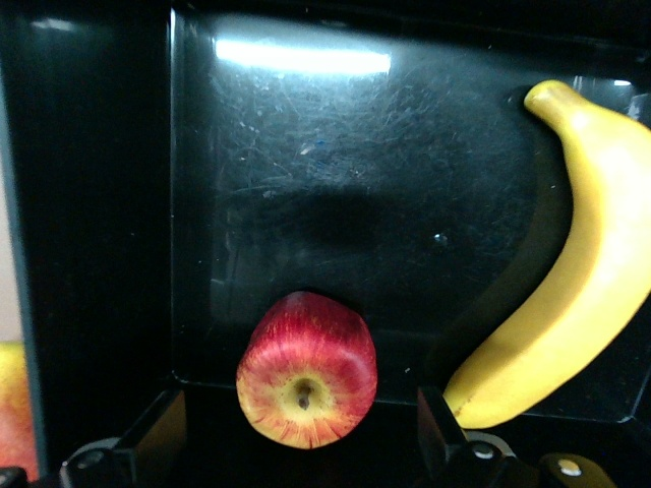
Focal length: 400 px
Question: How distant is the red apple at 306,370 from the banana at 581,296?
Answer: About 139 mm.

Question: the red apple at 306,370 how wide
Answer: About 63 mm.

